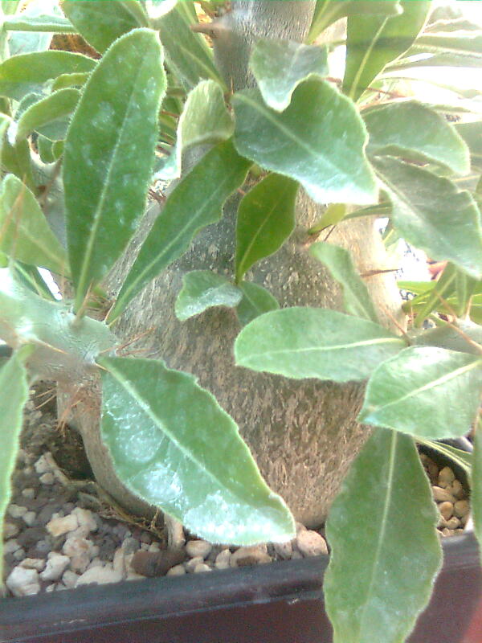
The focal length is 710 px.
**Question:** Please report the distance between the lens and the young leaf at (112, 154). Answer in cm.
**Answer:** around 15.3 centimetres

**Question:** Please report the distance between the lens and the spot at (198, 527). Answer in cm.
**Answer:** around 12.8 centimetres

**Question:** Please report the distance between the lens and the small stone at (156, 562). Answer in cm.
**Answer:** around 18.5 centimetres

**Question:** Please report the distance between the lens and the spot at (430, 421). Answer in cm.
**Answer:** around 13.9 centimetres

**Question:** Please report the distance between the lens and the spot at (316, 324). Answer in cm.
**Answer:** around 15.7 centimetres

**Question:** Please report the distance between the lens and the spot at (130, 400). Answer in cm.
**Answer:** around 14.9 centimetres

